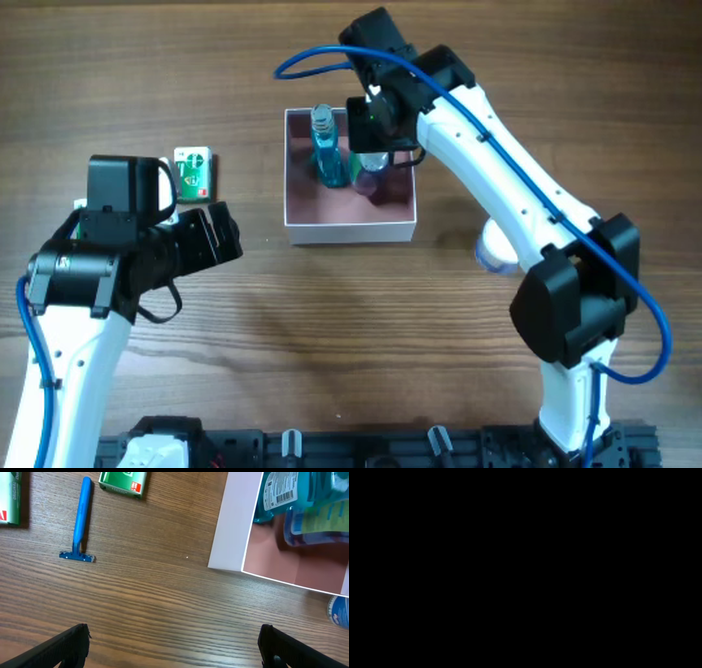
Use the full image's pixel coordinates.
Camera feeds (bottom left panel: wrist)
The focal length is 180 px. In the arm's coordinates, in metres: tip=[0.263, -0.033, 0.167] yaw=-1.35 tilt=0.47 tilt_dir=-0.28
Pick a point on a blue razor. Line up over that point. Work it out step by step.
Blue razor: at (82, 517)
Where the gripper would land: (145, 586)
Offset right in the image ~ -0.085 m
Offset up in the image ~ 0.095 m
Image right, in the arm's axes = (cos(yaw), sin(yaw)) = (cos(-1.35), sin(-1.35)) = (0.219, -0.976)
Image up, in the arm's axes = (-sin(yaw), cos(yaw)) = (0.976, 0.219)
Move = offset right * image right + offset up * image up = -0.085 * (0.219, -0.976) + 0.095 * (0.976, 0.219) = (0.074, 0.104) m
Goal = tip + move = (0.263, -0.033) + (0.074, 0.104) = (0.337, 0.071) m
Length of the move = sqrt(0.074**2 + 0.104**2) = 0.128 m
Already lined up (within 0.02 m)? 0.128 >= 0.02, so no
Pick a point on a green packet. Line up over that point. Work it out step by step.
Green packet: at (124, 483)
Where the gripper would land: (145, 586)
Offset right in the image ~ -0.030 m
Offset up in the image ~ 0.140 m
Image right, in the arm's axes = (cos(yaw), sin(yaw)) = (cos(-1.35), sin(-1.35)) = (0.219, -0.976)
Image up, in the arm's axes = (-sin(yaw), cos(yaw)) = (0.976, 0.219)
Move = offset right * image right + offset up * image up = -0.030 * (0.219, -0.976) + 0.140 * (0.976, 0.219) = (0.130, 0.060) m
Goal = tip + move = (0.263, -0.033) + (0.130, 0.060) = (0.393, 0.027) m
Length of the move = sqrt(0.130**2 + 0.060**2) = 0.143 m
Already lined up (within 0.02 m)? 0.143 >= 0.02, so no
